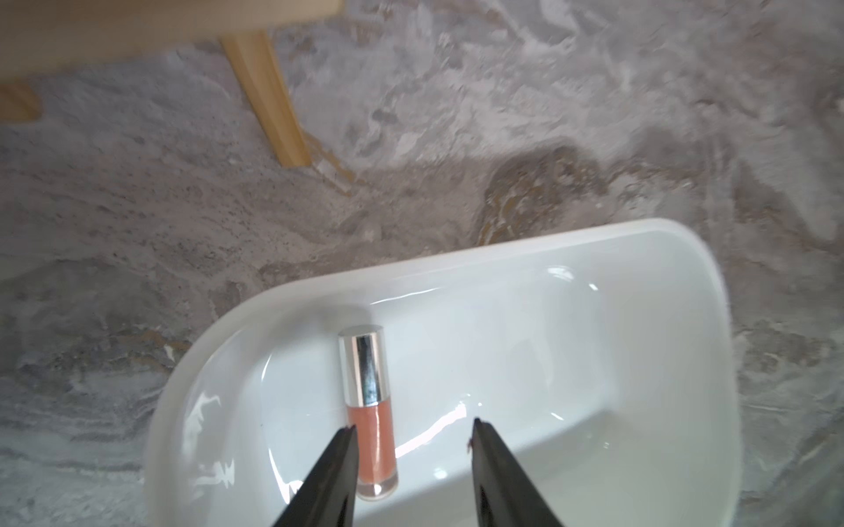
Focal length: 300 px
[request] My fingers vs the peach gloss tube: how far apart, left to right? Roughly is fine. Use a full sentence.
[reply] The TCP must translate sideways to align with the peach gloss tube, by 21 millimetres to the left.
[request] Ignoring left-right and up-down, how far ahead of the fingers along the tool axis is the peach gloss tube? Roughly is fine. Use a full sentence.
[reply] Along the tool axis, the peach gloss tube sits beyond the tool tip by 30 millimetres.
